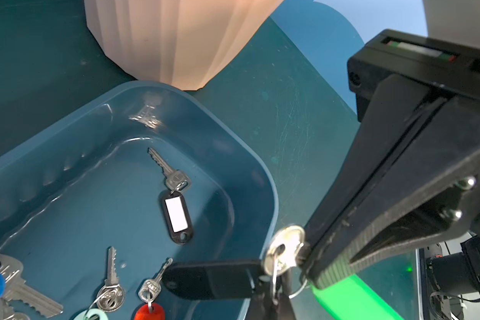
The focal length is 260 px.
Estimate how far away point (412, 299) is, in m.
0.403
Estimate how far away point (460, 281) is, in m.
0.408
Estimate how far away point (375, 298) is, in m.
0.091
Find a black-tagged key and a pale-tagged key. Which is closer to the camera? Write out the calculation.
Black-tagged key: at (173, 201), depth ≈ 23.4 cm
Pale-tagged key: at (7, 265), depth ≈ 15.8 cm
Compare the depths: 15.8 < 23.4
Answer: pale-tagged key
